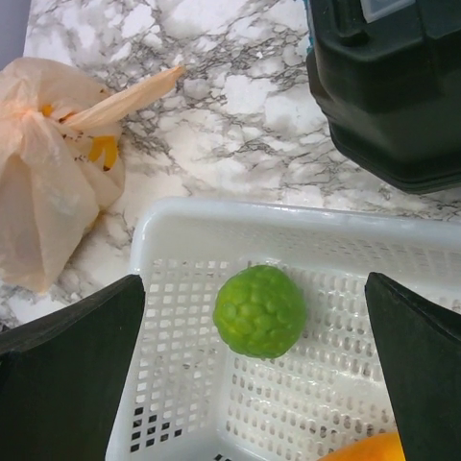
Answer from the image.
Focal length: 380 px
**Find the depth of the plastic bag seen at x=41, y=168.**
Around 366 millimeters

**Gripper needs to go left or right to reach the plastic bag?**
Left

